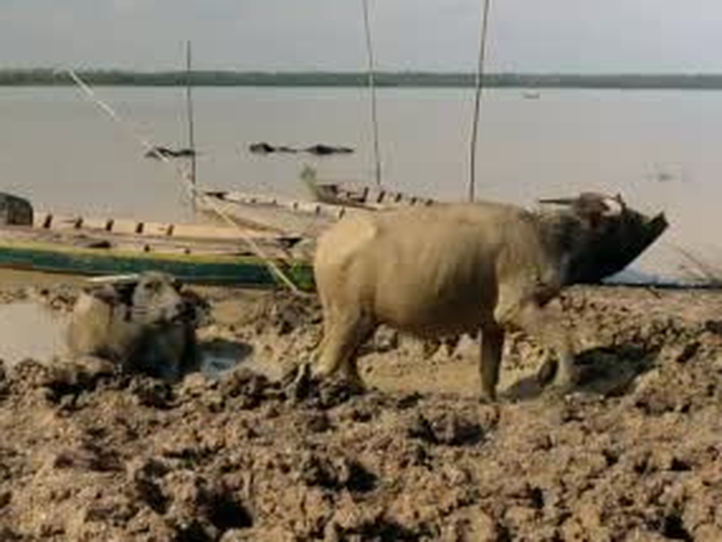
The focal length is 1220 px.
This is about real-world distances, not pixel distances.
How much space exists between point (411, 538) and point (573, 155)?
35475 mm

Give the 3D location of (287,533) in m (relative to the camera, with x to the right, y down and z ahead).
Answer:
(-0.30, 1.08, 4.99)

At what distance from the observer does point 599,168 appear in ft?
114

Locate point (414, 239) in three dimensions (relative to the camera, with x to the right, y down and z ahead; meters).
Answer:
(0.34, -0.20, 7.87)

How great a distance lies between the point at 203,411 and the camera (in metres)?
7.15

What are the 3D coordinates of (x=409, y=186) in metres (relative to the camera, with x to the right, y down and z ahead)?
(1.14, -2.03, 29.26)

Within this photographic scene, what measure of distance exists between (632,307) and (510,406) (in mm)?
5491

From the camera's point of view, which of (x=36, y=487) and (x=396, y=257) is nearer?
(x=36, y=487)

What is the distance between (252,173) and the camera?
34773 millimetres

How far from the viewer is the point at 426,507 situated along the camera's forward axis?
5283mm

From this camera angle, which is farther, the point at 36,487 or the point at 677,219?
the point at 677,219

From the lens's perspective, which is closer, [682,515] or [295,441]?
[682,515]

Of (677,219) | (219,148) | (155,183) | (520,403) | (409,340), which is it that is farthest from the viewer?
(219,148)

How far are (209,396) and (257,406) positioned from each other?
32 centimetres

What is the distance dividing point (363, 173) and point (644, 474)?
29.6 metres

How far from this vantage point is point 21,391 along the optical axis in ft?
24.9

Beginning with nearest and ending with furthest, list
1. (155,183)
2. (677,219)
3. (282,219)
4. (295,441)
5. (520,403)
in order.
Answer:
1. (295,441)
2. (520,403)
3. (282,219)
4. (677,219)
5. (155,183)

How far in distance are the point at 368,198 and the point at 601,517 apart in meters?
13.6

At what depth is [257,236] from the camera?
13.0 metres

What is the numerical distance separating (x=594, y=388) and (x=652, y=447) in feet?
7.96

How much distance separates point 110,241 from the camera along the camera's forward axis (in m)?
14.4

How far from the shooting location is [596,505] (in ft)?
17.2

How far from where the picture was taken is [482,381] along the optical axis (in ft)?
27.8
